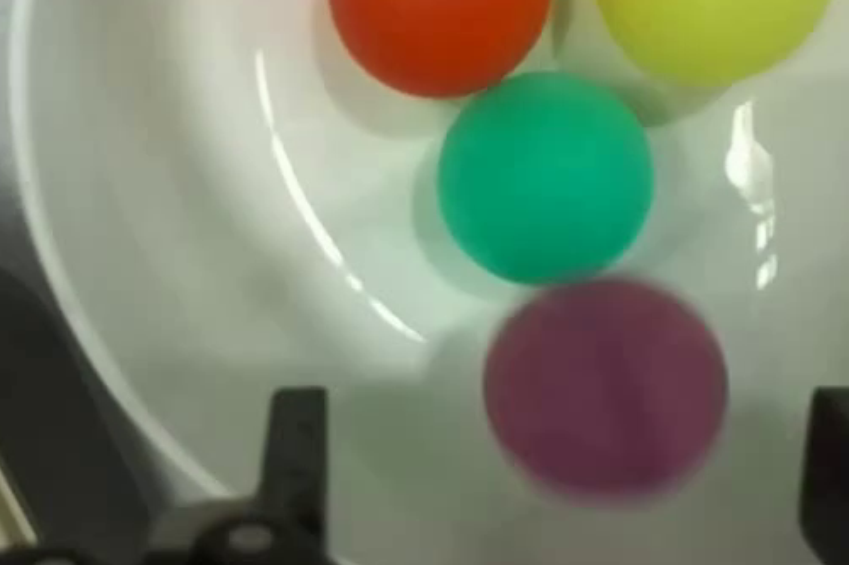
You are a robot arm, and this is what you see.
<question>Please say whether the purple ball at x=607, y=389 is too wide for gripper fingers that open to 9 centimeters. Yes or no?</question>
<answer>No.</answer>
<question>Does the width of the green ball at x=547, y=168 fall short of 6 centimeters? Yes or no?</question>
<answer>Yes.</answer>
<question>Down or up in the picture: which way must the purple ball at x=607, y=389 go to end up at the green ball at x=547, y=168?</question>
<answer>Up.</answer>
